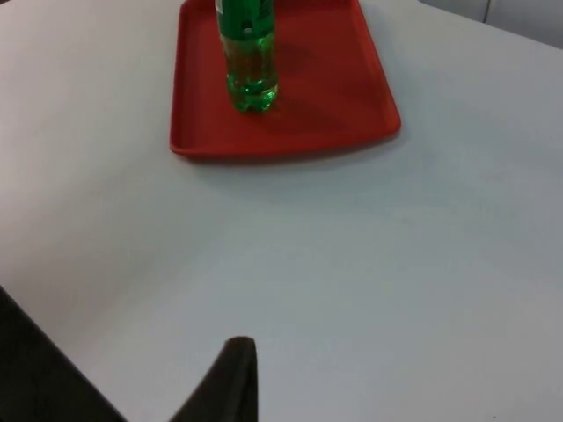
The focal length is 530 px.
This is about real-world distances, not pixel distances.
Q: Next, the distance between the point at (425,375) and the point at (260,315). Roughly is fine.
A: approximately 0.14 meters
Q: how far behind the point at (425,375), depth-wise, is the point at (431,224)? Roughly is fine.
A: approximately 0.10 meters
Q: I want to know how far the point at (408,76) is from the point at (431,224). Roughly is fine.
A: approximately 0.24 meters
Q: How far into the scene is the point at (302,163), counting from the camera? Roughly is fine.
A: approximately 0.57 meters
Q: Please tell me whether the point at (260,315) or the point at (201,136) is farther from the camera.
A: the point at (201,136)
